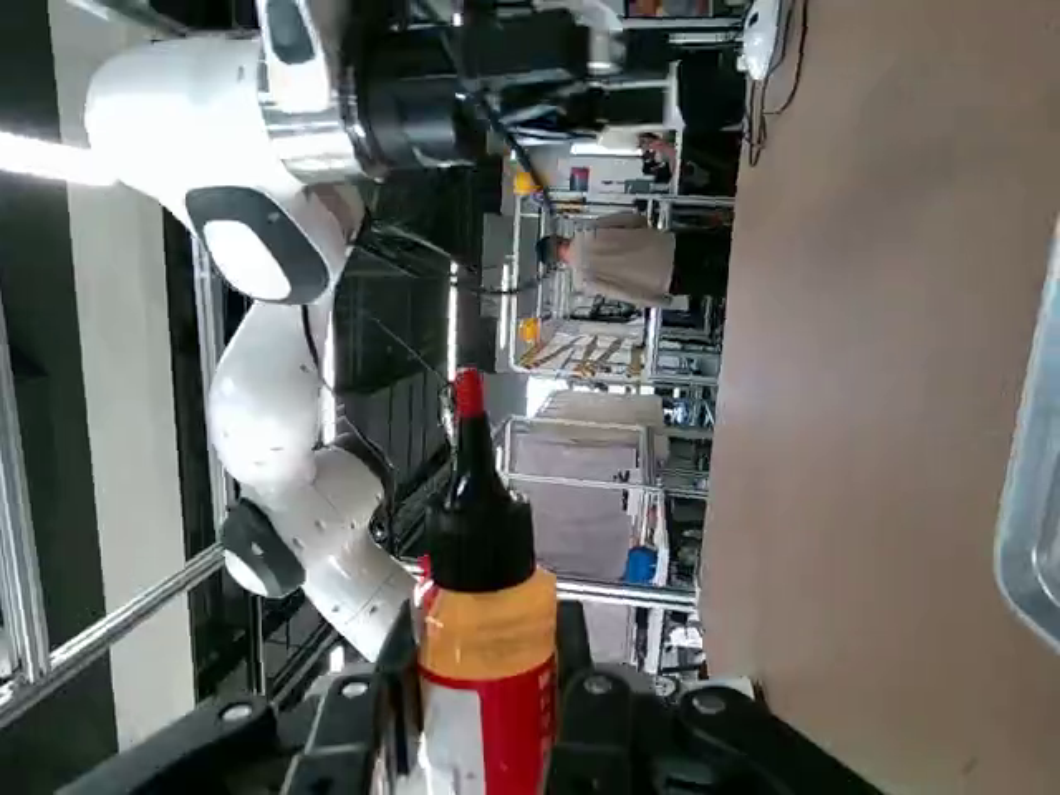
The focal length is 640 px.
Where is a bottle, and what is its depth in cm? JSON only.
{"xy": [487, 613], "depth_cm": 12.3}
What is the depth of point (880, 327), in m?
0.50
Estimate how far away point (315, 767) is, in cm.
8.2
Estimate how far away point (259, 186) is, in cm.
39.9
